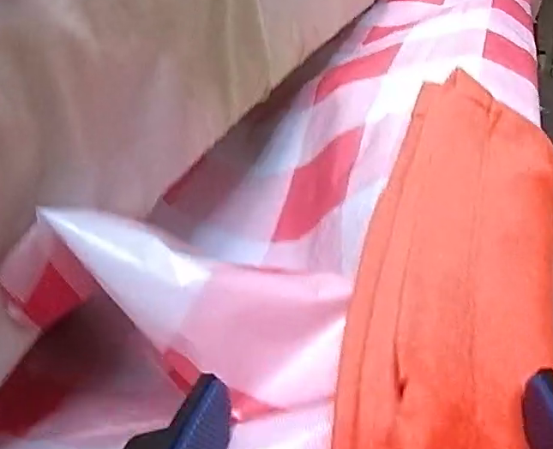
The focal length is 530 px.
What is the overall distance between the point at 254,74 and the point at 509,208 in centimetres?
12.2

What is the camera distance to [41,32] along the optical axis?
11.1cm

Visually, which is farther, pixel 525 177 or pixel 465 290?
pixel 525 177

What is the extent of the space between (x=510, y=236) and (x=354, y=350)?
0.069m

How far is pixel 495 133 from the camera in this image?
196 mm

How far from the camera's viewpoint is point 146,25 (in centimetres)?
14.9

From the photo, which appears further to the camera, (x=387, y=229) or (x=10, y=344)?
(x=387, y=229)

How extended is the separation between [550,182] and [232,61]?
0.132 m

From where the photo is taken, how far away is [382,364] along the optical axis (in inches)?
4.64

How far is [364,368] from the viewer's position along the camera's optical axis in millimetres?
118

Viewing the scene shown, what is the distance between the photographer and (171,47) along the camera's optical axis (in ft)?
0.539

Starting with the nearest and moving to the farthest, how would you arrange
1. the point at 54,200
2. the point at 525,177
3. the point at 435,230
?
1. the point at 54,200
2. the point at 435,230
3. the point at 525,177

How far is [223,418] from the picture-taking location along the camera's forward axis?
11.7 centimetres

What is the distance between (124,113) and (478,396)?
0.123m

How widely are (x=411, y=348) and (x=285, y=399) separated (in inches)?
1.38

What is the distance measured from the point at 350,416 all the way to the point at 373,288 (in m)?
0.038

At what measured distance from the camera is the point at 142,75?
0.503 feet

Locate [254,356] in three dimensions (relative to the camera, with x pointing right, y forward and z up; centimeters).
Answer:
(-0.6, 13.7, -3.4)

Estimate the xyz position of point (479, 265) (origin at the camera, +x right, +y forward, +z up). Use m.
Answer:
(0.059, 0.146, -0.012)

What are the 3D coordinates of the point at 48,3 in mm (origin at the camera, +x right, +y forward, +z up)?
(-56, 110, 52)

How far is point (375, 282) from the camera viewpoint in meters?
0.139

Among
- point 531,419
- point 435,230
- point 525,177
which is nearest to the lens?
point 531,419

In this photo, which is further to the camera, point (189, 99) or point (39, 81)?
point (189, 99)
